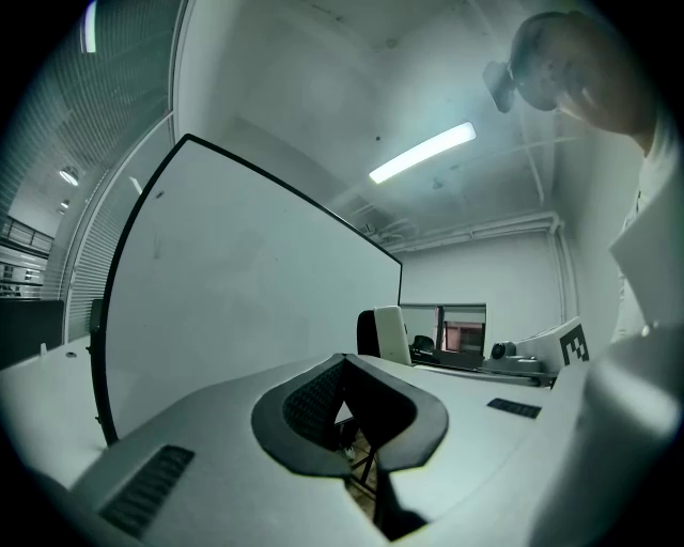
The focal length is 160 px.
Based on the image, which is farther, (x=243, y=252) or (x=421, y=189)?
(x=421, y=189)

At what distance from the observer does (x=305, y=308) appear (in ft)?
1.722

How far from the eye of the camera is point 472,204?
1792mm

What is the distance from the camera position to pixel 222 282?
0.361m

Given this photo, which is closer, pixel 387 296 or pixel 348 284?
pixel 348 284

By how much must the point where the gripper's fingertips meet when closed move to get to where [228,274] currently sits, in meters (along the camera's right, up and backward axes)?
(-0.307, 0.054, -0.263)

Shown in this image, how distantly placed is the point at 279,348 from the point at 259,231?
35.8cm

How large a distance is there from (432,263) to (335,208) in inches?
81.97

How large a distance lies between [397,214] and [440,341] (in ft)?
7.631

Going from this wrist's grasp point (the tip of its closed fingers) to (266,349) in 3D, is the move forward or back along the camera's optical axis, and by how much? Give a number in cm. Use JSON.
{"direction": "forward", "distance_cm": 31.0}

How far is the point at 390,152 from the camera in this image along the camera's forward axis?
202.6cm

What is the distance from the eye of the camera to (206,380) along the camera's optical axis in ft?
0.964

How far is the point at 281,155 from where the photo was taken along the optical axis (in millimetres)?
2233

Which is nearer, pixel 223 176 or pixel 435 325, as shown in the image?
pixel 223 176

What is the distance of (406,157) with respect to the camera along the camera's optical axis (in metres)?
1.339

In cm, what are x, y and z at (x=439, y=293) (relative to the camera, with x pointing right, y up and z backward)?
(166.9, -32.9, -251.1)

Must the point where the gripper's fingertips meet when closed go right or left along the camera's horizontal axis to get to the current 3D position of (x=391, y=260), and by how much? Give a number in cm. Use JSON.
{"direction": "right", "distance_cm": 28.8}

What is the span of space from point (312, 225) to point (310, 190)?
246.3 cm

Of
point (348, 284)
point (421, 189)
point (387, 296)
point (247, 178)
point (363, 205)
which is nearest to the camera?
point (247, 178)

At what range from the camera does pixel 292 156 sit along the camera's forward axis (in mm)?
2349

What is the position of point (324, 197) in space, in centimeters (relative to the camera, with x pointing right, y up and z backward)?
(-32.9, 142.5, -280.4)

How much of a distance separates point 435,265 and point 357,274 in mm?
2518

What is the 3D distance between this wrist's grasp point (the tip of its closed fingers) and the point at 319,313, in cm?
46.9

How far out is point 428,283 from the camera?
2.697 m

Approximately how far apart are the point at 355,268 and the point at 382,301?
264 millimetres

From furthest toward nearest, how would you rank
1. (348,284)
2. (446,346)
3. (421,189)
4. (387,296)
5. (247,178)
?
(446,346) > (421,189) > (387,296) > (348,284) > (247,178)

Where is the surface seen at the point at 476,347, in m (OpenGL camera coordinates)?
(2.125, -1.173, -2.000)
